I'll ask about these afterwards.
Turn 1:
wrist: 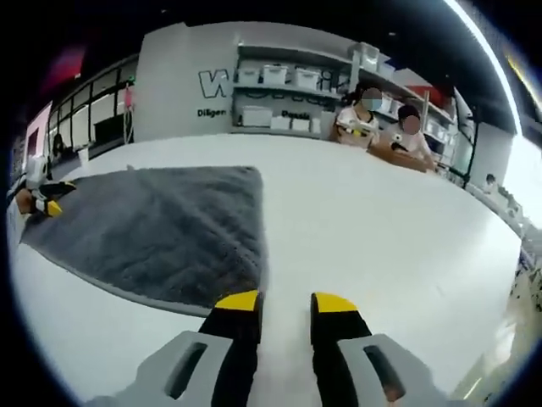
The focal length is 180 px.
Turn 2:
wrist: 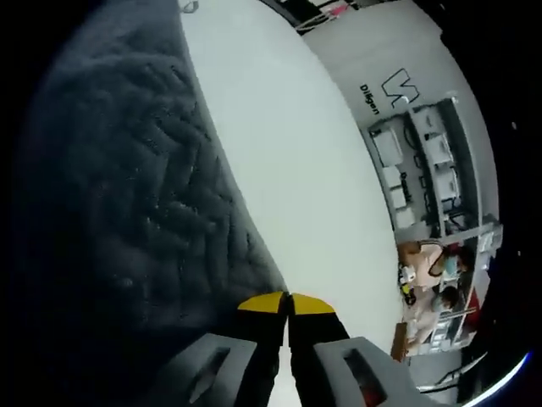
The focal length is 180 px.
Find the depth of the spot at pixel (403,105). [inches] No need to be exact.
63 inches
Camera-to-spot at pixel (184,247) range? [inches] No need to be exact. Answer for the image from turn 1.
6 inches
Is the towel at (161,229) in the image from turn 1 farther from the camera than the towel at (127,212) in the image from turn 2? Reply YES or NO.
YES
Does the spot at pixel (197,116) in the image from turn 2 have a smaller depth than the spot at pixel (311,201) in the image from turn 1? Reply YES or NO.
YES
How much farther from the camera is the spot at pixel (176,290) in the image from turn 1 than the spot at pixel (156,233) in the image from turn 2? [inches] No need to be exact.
2 inches
